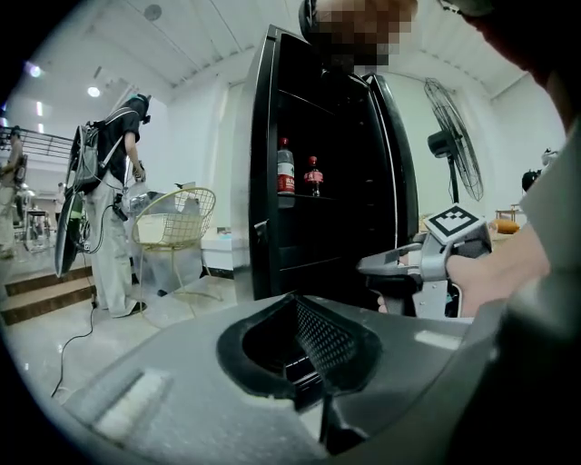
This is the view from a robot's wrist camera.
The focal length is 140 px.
1. Along the viewing direction, how far away is the spot at pixel [412, 173]? Tell me briefly.
About 27cm from the camera.
2. What's the length of the vector from the spot at pixel [192, 173] to the spot at pixel [210, 128]? Tell me briefly.
Roughly 55cm.
3. Assess if the spot at pixel [170, 165] is at a larger distance from the camera than the spot at pixel [179, 299]. Answer yes or no.
Yes
4. Please compute the straight-line distance between the spot at pixel [412, 173] and the spot at pixel [172, 173]. Tell me briefly.
Looks like 209cm.
5. From the camera, how far is the spot at pixel [172, 173]? Tell me briefly.
I'd estimate 129cm.
6. Given the spot at pixel [182, 263] and the spot at pixel [210, 128], return the one closer to the camera. Tell me briefly.
Looks like the spot at pixel [182, 263].
7. please estimate depth for the spot at pixel [192, 173]
Tell me briefly.
It's roughly 123cm from the lens.
